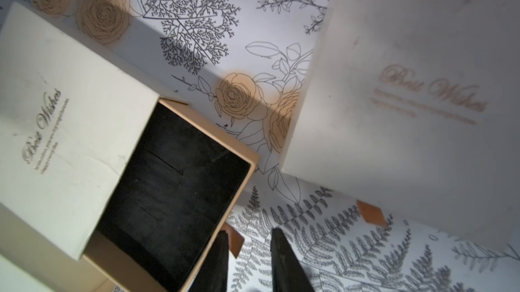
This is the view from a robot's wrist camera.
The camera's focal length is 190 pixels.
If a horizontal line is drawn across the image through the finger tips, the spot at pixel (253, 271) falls below it.
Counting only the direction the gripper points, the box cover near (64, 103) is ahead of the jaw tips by 3 cm.
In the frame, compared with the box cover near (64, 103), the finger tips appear lower.
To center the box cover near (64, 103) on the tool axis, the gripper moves 9 cm to the left and 6 cm up.
